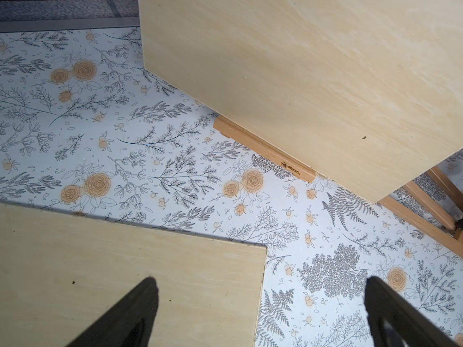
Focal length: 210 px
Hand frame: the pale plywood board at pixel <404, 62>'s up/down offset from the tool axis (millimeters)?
A correction of 77 millimeters up.
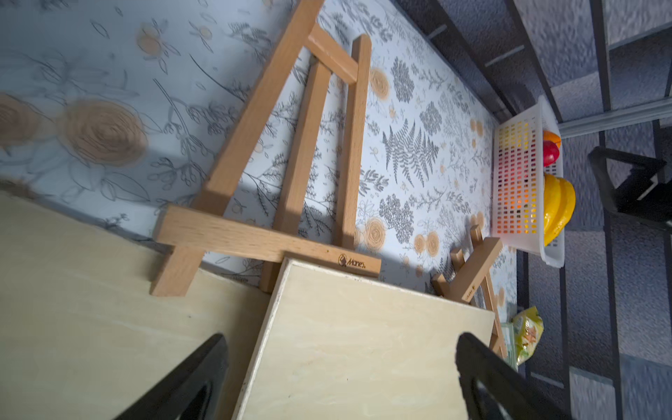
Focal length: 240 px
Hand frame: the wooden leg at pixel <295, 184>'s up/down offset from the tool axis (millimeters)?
A correction of 6 millimeters up.
